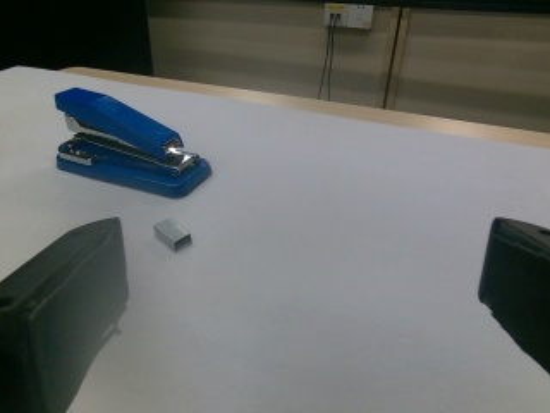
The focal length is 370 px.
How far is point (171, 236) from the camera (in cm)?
23.1
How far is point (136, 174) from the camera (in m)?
0.287
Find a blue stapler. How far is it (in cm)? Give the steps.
Location: (122, 150)
Edges: (119, 183), (139, 112)
Apparent size = sqrt((139 - 119)^2 + (183 - 112)^2) = 74 px
Real size: about 5.8 cm
Distance = focal length * real size / apparent size = 370 * 5.8 / 74 = 29.0 cm
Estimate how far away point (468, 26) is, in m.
1.225
